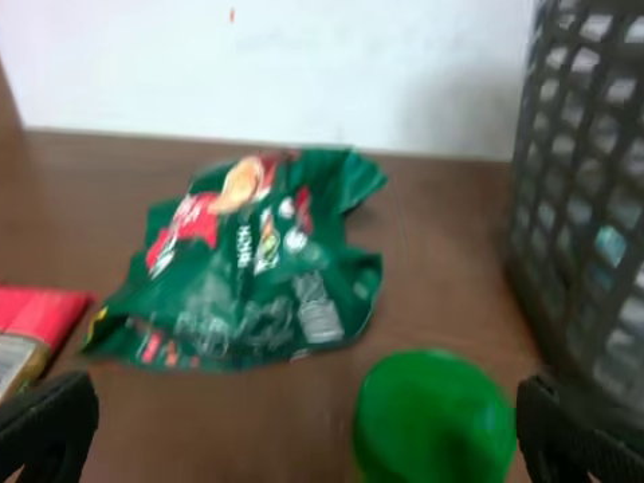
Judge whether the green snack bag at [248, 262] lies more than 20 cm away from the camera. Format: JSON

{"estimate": true}

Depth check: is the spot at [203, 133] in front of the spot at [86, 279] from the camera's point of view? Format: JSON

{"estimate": false}

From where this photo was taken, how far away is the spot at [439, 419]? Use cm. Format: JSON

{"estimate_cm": 18.4}

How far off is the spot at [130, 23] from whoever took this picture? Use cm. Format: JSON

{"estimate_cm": 55.8}

